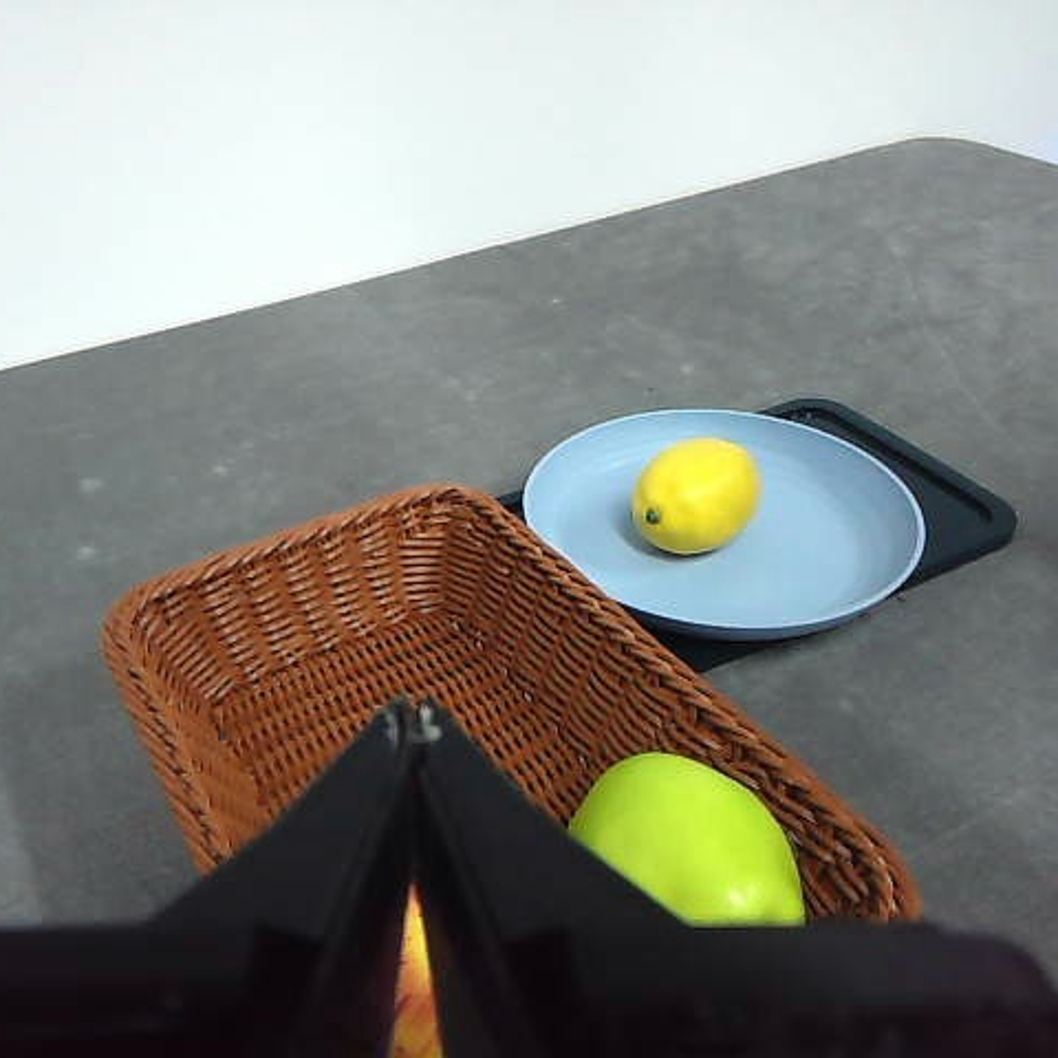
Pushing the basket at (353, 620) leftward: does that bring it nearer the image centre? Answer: No.
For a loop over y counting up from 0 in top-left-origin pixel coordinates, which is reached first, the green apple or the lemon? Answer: The lemon.
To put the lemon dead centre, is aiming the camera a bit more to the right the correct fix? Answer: Yes.
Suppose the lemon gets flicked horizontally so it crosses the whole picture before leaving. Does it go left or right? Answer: Left.
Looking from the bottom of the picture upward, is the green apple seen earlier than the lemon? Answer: Yes.
